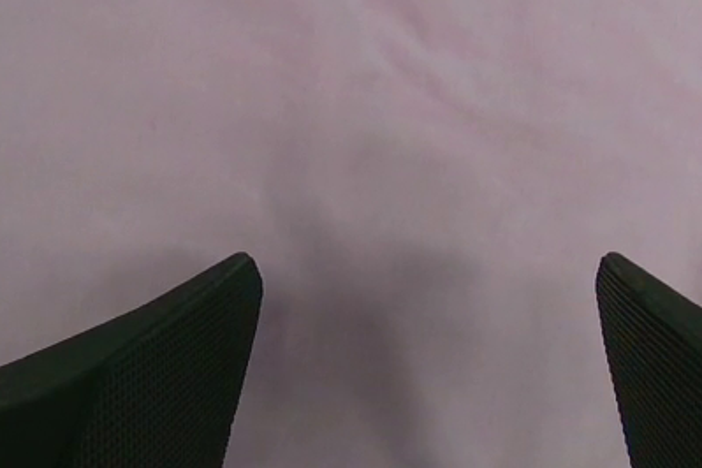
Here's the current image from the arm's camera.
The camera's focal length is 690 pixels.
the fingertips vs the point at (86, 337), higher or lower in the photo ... higher
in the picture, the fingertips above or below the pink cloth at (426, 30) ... below
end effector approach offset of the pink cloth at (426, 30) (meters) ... 0.074
